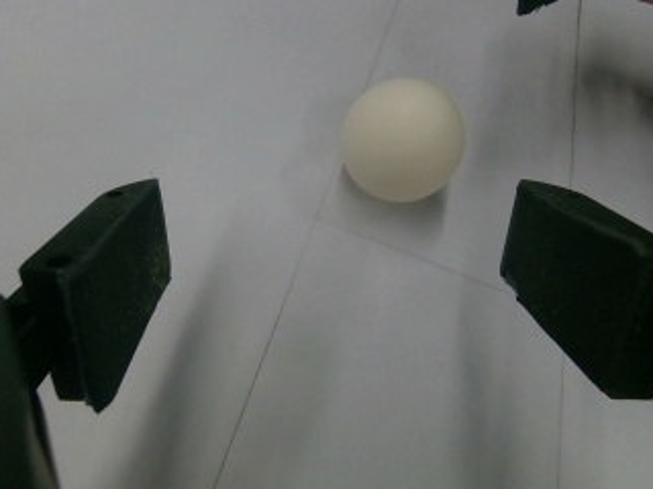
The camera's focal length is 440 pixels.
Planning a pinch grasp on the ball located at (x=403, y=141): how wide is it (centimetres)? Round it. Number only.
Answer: 4
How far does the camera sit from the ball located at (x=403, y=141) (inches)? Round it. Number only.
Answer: 5
